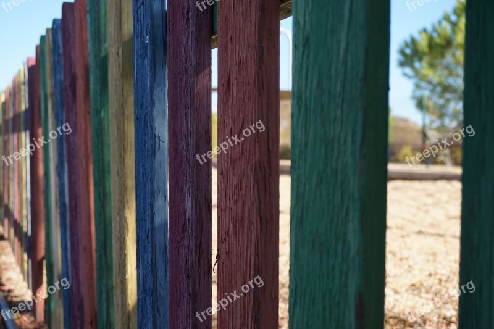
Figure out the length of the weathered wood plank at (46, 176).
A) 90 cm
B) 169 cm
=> A
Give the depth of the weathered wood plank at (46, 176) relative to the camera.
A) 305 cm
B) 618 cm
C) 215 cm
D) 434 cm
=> C
